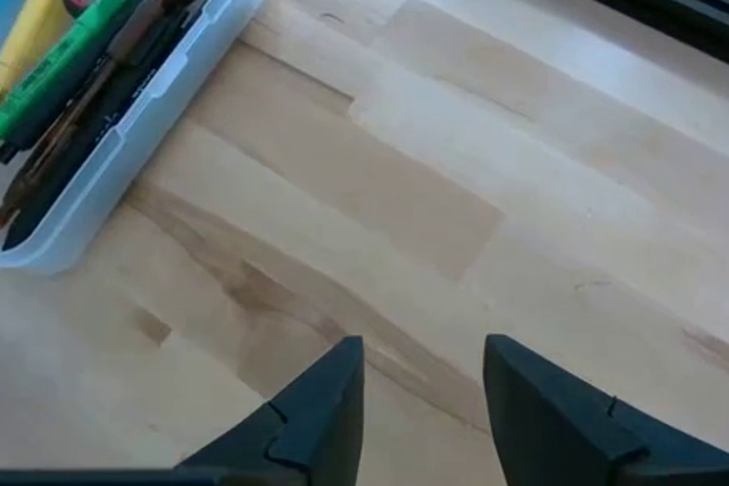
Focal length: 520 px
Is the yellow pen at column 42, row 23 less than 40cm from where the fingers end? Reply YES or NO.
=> YES
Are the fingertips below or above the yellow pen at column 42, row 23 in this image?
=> below
